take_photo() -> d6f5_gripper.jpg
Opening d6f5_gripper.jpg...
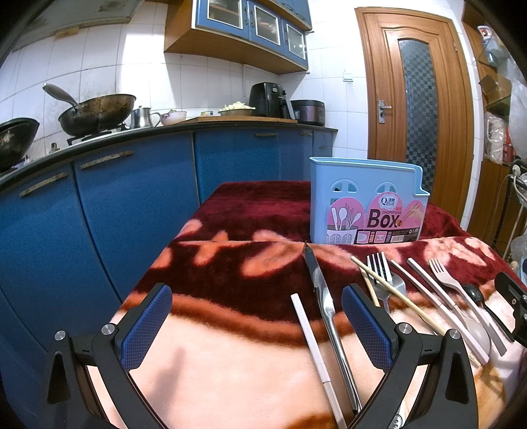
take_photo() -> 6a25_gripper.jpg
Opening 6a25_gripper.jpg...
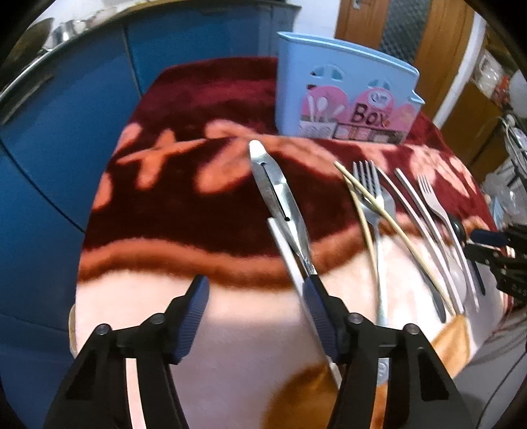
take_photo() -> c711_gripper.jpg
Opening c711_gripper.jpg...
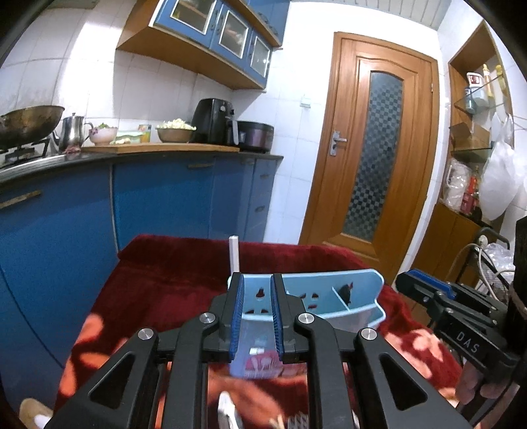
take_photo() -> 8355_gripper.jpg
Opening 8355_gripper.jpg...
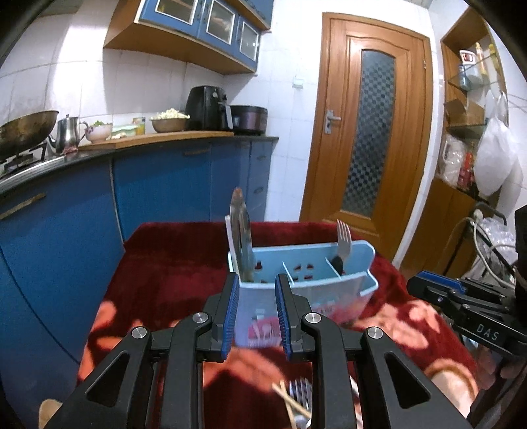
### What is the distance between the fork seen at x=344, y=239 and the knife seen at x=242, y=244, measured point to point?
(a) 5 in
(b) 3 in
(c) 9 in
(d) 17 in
a

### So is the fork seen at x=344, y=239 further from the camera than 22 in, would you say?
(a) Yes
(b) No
b

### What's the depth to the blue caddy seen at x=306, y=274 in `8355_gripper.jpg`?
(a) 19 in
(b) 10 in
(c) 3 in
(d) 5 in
b

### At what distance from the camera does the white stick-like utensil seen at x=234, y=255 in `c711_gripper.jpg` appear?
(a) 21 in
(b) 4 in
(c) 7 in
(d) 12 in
c

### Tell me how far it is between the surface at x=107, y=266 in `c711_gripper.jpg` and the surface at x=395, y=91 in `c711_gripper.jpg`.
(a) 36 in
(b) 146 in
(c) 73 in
c

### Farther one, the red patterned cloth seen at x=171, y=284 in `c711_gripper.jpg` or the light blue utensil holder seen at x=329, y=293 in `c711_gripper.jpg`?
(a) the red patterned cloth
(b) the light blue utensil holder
a

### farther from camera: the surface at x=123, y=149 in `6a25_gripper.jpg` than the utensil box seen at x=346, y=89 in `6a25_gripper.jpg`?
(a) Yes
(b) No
a

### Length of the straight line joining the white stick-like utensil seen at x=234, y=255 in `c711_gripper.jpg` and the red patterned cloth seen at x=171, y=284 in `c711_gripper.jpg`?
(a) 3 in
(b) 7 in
b

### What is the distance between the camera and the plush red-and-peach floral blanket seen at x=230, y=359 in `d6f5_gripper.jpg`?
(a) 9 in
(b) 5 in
b

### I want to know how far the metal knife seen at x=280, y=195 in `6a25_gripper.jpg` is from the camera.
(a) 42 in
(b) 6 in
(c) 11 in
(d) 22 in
b

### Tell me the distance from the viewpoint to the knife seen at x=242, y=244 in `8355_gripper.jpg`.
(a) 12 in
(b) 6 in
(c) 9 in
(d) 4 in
c

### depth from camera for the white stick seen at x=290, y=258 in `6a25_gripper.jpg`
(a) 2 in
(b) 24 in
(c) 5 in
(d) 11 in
c

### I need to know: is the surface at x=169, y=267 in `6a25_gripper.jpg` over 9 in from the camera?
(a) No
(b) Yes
a

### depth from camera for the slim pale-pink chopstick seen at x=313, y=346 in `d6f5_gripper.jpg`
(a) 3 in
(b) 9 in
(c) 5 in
c

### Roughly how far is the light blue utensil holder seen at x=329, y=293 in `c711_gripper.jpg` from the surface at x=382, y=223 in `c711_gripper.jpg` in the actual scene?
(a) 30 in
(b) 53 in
b

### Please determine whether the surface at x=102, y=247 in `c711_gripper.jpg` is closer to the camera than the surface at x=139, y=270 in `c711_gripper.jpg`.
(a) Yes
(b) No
b

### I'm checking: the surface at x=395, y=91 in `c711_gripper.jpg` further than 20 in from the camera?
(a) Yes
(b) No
a

